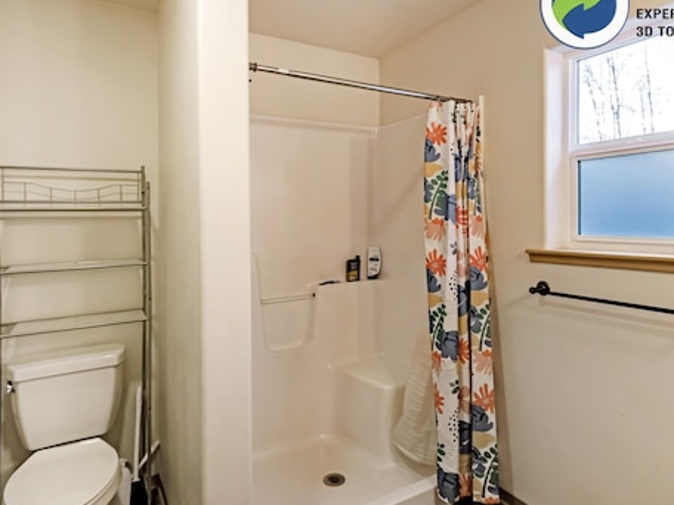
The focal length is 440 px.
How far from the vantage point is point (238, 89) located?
1326mm

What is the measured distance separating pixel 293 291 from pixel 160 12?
1.58 meters

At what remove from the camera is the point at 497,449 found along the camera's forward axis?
6.63 feet

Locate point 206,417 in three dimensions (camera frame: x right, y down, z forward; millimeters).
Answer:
(-388, 490, 1347)

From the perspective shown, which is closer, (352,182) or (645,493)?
(645,493)

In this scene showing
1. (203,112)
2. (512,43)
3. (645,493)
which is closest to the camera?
(203,112)

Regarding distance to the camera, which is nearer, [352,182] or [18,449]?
[18,449]

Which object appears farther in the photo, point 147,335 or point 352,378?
point 352,378

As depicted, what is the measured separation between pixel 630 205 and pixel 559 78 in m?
0.61

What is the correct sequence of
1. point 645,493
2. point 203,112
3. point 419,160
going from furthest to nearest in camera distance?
point 419,160
point 645,493
point 203,112

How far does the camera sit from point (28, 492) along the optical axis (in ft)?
5.35

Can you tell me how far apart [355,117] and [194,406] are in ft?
6.61

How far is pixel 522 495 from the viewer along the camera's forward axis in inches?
77.9

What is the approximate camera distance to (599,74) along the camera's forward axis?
1.75 meters

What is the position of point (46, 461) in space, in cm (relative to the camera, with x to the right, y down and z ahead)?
(-115, 83, 182)

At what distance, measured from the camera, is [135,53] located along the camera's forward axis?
2182 mm

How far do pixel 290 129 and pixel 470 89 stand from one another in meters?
1.03

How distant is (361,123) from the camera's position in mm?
2838

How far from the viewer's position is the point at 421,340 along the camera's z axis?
2.29 meters

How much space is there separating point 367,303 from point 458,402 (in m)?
0.92

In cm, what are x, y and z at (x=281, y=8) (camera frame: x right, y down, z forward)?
(-27, -122, 218)

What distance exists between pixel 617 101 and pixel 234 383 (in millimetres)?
1768

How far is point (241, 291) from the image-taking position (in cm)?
136
